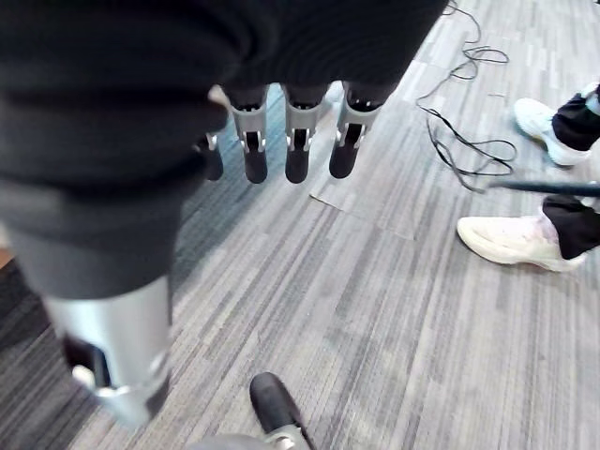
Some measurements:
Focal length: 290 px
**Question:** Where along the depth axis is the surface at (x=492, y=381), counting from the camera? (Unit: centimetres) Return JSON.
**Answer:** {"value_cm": 56.1}

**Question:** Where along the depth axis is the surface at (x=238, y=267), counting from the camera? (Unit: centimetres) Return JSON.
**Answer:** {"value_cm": 66.6}

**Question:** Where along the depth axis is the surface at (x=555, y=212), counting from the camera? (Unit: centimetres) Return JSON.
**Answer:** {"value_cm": 63.2}

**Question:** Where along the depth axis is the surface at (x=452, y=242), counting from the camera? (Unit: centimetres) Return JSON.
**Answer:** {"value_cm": 71.6}

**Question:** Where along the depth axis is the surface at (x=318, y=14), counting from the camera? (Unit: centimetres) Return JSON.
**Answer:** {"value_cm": 5.6}

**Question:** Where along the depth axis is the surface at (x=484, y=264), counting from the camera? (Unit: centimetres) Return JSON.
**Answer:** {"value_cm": 68.8}

